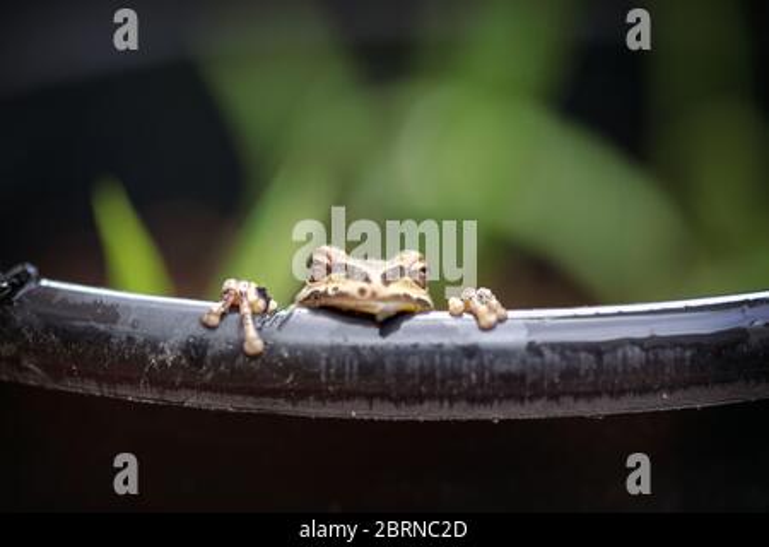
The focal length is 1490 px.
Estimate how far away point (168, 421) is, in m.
0.131
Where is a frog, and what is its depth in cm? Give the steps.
Pixel: (356, 293)
Edges: (202, 317), (493, 293)
Span in the image = sqrt((493 - 202)^2 + (317 - 293)^2) = 292 px
Real span ≈ 3.0 cm
Depth = focal length * real span / span in the image = 1490 * 3.0 / 292 = 15.3 cm
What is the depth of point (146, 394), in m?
0.127
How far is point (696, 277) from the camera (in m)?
0.203
